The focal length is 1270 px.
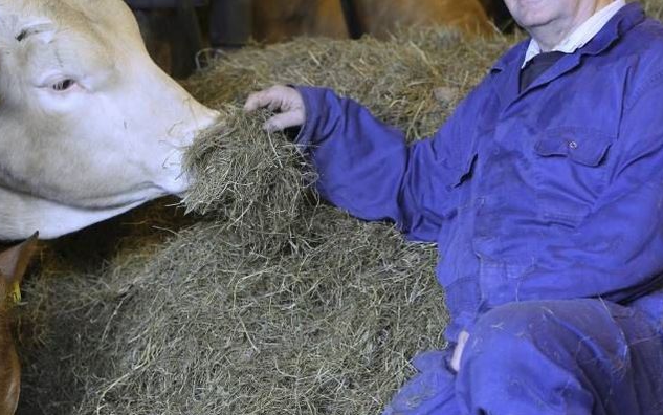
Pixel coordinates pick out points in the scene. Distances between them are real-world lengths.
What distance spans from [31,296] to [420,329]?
1412mm

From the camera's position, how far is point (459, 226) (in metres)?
3.57

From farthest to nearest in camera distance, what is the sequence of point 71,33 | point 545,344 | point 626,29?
point 71,33 > point 626,29 > point 545,344

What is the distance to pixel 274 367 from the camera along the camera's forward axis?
3.76 metres

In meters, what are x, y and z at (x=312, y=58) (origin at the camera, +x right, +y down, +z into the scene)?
(-0.07, -0.58, 4.95)

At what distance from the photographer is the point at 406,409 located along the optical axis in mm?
3381

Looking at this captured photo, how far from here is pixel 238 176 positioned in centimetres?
385

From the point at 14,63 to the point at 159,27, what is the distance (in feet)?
5.37

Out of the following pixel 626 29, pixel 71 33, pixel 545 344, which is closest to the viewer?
pixel 545 344

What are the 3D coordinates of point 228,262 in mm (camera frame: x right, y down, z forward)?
(-323, 173, 3989)

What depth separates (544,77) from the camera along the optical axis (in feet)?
11.3

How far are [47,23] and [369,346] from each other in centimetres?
148

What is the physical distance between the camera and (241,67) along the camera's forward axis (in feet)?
16.5

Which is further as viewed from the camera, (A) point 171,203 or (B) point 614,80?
(A) point 171,203

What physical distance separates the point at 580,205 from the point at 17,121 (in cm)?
196

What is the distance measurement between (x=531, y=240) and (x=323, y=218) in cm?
95

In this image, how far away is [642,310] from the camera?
10.5 ft

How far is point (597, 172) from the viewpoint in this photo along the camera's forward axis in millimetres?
3215

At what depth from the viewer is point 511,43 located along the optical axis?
5591 millimetres

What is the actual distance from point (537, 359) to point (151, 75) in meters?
1.87

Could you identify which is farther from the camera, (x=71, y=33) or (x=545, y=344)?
(x=71, y=33)

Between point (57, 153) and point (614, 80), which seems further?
point (57, 153)

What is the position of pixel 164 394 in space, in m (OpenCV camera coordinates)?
(-0.51, 0.57, 3.84)
